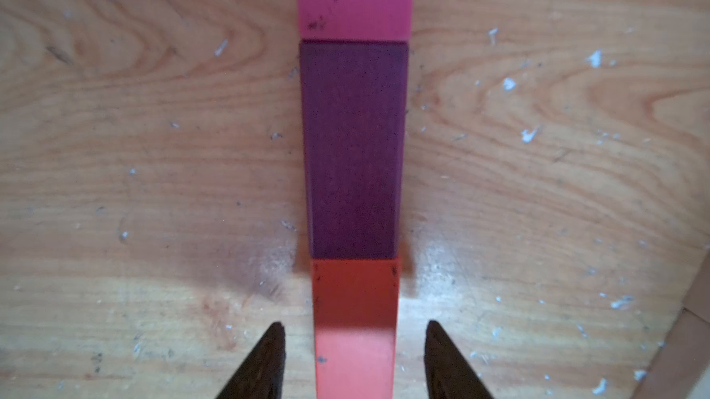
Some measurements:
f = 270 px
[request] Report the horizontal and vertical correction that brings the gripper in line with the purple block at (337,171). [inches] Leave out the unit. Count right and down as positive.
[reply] (-0.2, -2.2)
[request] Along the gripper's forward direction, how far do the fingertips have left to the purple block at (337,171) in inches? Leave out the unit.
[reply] 0.3
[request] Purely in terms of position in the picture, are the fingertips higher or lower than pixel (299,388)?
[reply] higher
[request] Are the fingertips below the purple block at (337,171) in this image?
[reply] yes
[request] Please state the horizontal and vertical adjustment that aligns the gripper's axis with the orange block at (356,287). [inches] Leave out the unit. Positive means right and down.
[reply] (0.0, -0.8)
